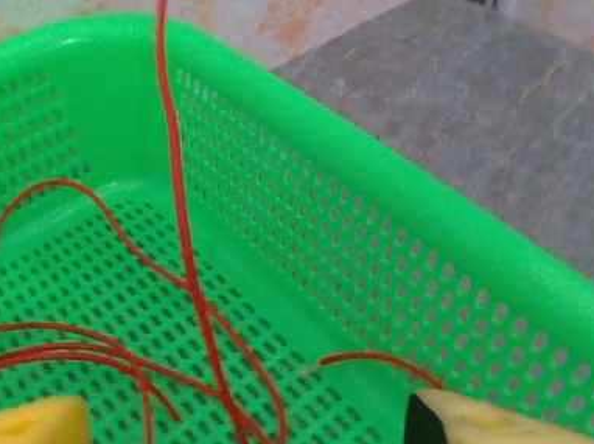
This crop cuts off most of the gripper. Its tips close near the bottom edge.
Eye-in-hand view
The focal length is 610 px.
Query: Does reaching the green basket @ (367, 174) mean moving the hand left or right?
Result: Right.
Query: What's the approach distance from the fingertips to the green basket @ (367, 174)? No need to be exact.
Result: 6 in.
